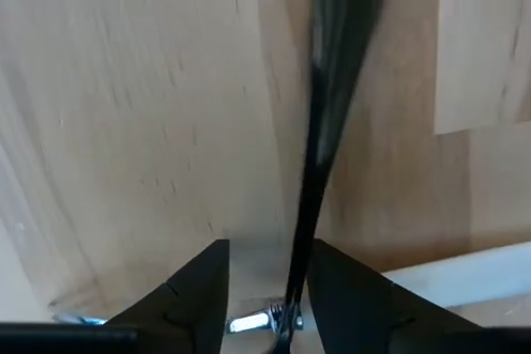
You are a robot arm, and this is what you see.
Say the move that gets the fingers lined up with the dark-handled fork located at column 324, row 128. Answer: Right by 1.2 cm / up by 4.1 cm.
Would you say the white-handled utensil located at column 496, row 268 is left or right of the gripper? Answer: Right.
